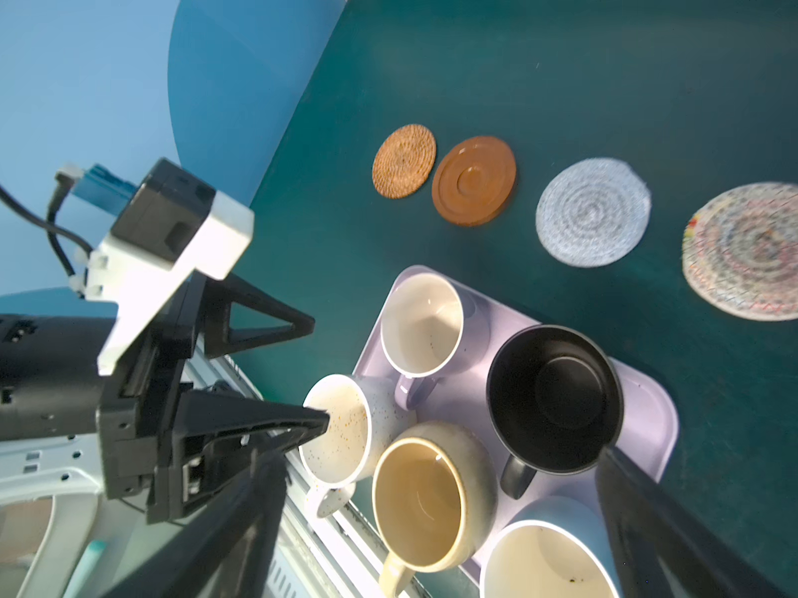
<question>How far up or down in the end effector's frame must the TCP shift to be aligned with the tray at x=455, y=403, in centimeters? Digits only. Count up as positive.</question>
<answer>-18.9</answer>
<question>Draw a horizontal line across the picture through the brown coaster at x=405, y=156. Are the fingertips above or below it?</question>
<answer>below</answer>
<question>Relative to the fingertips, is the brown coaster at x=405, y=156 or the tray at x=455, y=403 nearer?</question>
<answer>tray</answer>
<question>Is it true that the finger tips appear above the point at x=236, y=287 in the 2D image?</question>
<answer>no</answer>
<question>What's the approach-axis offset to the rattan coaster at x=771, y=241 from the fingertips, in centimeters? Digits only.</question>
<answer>18.5</answer>
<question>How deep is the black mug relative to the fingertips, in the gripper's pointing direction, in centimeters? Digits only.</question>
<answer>16.7</answer>
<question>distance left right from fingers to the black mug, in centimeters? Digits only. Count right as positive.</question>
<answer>11.6</answer>
